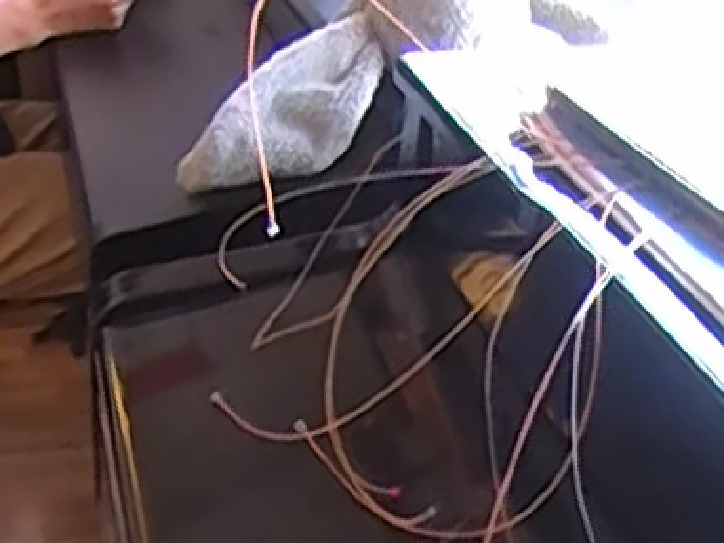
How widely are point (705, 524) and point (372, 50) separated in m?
0.464

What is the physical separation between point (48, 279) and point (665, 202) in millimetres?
915

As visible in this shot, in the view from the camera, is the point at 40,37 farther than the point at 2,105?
No

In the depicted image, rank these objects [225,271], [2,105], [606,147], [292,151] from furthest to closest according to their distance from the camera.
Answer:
[2,105], [292,151], [225,271], [606,147]

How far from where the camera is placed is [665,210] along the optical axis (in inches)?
18.30

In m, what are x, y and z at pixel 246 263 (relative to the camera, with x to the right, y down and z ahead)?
(-0.066, -0.004, 0.650)

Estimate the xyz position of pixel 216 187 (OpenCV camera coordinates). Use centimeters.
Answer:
(-10.2, -5.9, 79.8)

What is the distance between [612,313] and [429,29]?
0.391 meters

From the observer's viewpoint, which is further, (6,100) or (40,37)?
(6,100)

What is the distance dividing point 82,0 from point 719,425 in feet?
3.009

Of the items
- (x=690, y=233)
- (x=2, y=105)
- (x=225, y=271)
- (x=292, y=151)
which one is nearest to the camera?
(x=690, y=233)

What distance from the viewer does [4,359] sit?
80.03 inches

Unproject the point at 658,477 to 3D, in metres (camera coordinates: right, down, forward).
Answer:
(0.109, 0.075, 0.419)

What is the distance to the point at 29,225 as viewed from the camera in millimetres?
1237

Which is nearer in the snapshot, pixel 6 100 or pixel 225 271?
pixel 225 271

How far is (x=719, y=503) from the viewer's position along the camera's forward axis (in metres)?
0.410

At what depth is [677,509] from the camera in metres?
0.417

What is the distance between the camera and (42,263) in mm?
1253

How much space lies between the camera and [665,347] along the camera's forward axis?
414 millimetres

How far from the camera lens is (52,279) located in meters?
1.266

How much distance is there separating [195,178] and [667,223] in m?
0.415

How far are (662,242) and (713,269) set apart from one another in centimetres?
2.2

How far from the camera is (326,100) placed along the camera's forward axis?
78.2 centimetres
